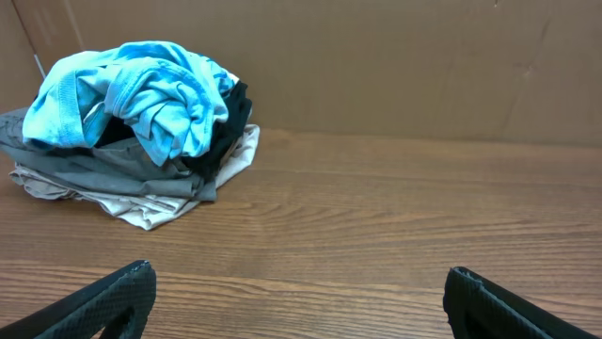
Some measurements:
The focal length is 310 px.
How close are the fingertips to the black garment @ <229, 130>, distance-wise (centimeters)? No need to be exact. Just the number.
34
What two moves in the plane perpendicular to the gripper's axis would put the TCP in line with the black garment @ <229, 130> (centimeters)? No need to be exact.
left by 10, then down by 6
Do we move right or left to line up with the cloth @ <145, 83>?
left
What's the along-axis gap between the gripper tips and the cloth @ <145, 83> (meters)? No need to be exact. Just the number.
0.26
